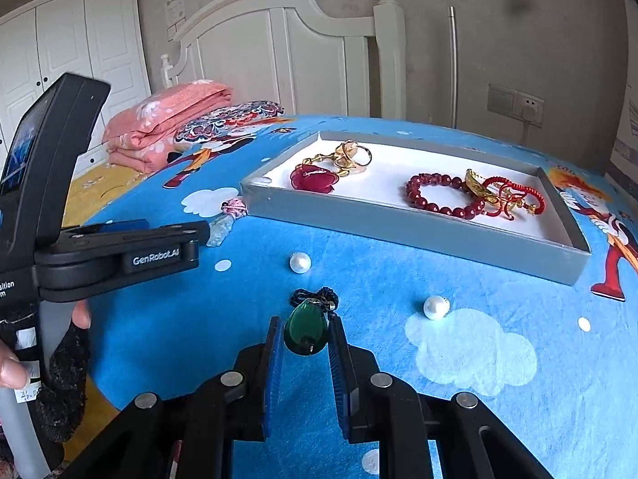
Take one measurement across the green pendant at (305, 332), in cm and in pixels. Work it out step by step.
Real size ≈ 2.5 cm
Edges: (305, 299), (305, 355)
Size in the image = 355 − 299 = 56 px
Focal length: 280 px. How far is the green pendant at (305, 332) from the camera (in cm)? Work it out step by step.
Depth = focal length × real size / size in the image = 280 × 2.5 / 56 = 12.5 cm
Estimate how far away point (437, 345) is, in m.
0.131
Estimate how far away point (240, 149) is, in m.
0.414
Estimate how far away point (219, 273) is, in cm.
19.3
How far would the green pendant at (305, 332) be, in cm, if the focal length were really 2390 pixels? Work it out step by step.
Depth = focal length × real size / size in the image = 2390 × 2.5 / 56 = 106.7 cm
